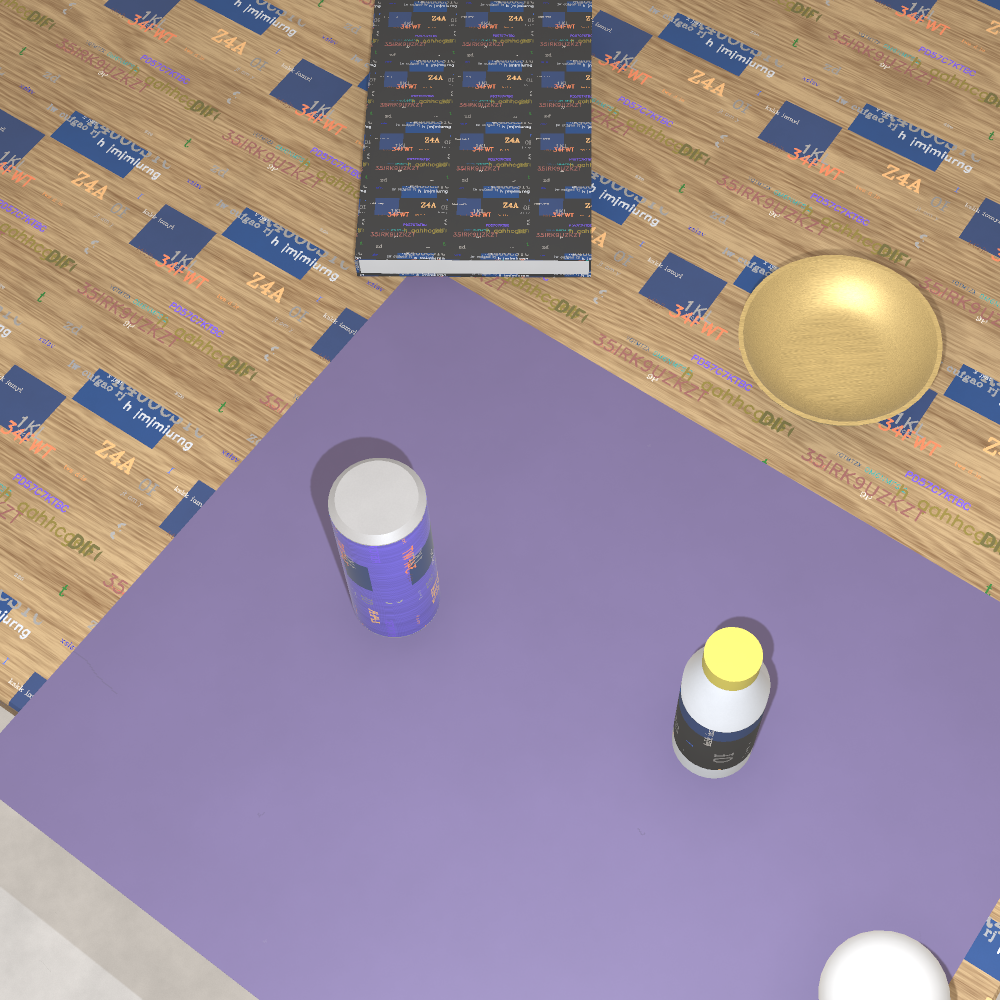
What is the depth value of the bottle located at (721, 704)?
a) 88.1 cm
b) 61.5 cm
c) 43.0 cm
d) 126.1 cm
a
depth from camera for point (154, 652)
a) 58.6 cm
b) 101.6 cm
b
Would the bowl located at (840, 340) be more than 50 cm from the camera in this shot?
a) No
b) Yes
b
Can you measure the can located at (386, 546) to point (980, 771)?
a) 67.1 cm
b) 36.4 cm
b
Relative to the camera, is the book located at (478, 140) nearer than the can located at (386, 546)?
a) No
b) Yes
a
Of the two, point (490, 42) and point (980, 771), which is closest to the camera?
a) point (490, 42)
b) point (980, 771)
b
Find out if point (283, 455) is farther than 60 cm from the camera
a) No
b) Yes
b
